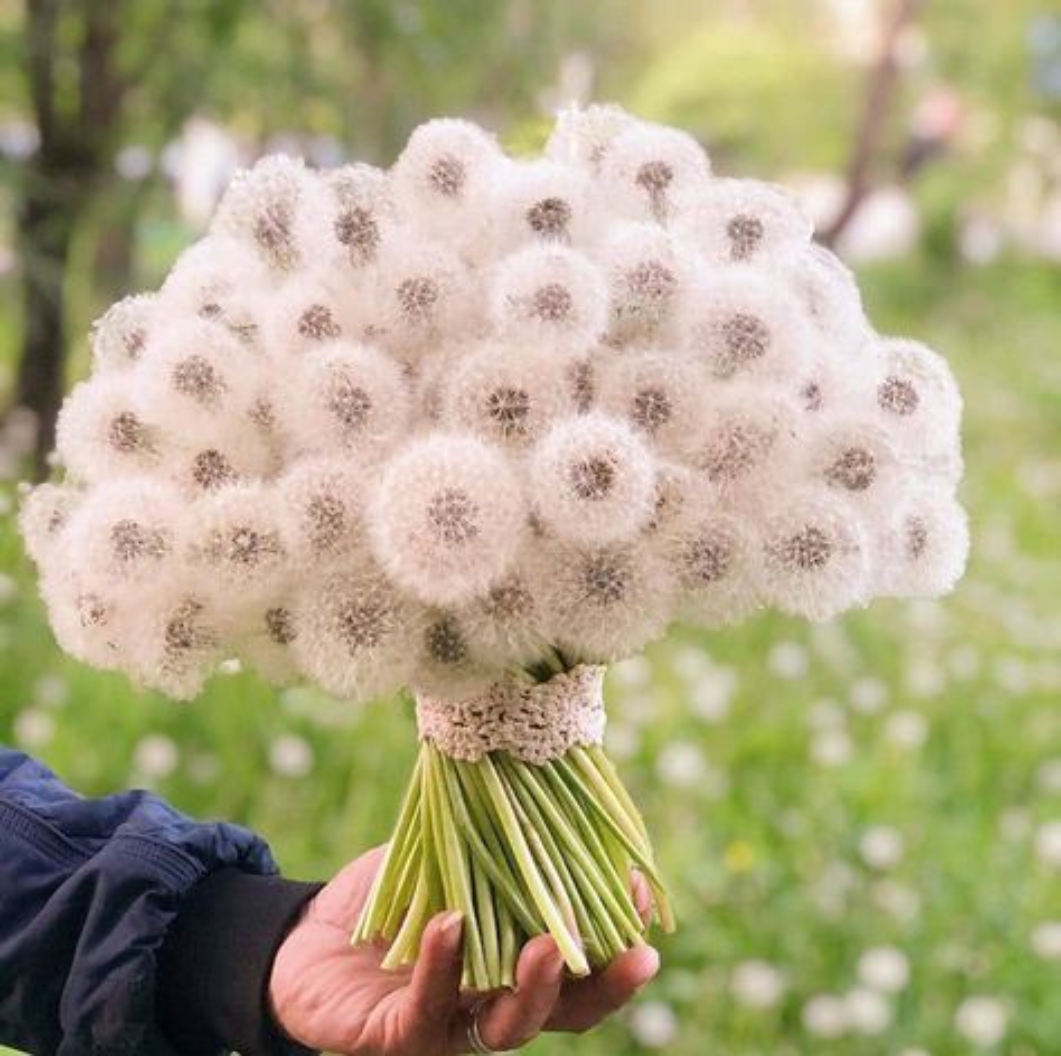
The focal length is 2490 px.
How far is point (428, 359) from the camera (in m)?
0.992
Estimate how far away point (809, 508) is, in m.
0.986
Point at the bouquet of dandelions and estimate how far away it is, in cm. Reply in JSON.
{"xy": [493, 477], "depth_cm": 95.1}
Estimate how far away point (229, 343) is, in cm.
100.1
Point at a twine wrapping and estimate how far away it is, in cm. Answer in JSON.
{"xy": [520, 719], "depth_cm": 104.7}
